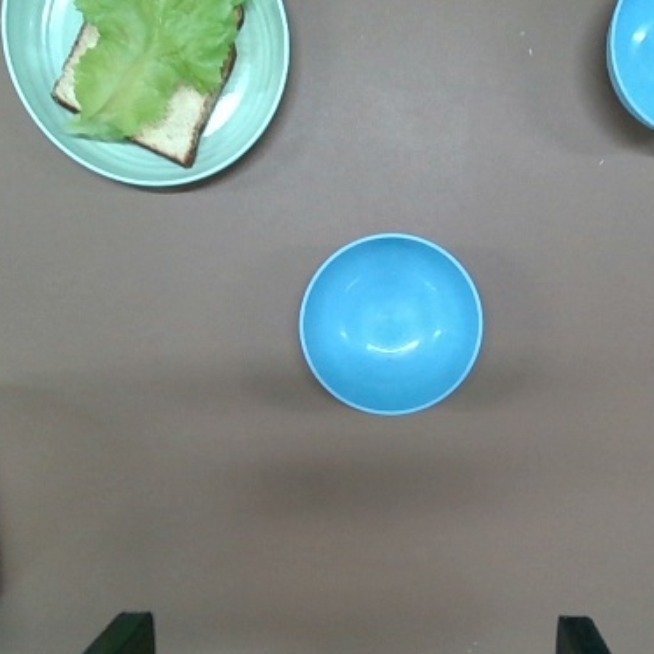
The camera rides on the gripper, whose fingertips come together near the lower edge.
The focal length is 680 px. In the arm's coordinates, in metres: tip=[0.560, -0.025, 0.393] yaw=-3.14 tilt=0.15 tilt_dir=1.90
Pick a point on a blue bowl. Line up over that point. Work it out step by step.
Blue bowl: at (390, 314)
Going straight down, the gripper lands at: (365, 343)
Offset right in the image: about 0.020 m
Offset up in the image: about 0.022 m
Image right, in the arm's axes = (cos(yaw), sin(yaw)) = (cos(-3.14), sin(-3.14)) = (-1.000, -0.002)
Image up, in the arm's axes = (-sin(yaw), cos(yaw)) = (0.002, -1.000)
Move = offset right * image right + offset up * image up = 0.020 * (-1.000, -0.002) + 0.022 * (0.002, -1.000) = (-0.020, -0.022) m
New position = tip + move = (0.560, -0.025) + (-0.020, -0.022) = (0.540, -0.047) m
Distance to move = sqrt((-0.020)^2 + (-0.022)^2) = 0.030 m
Lined up already (within 0.02 m)? 0.030 >= 0.02, so no
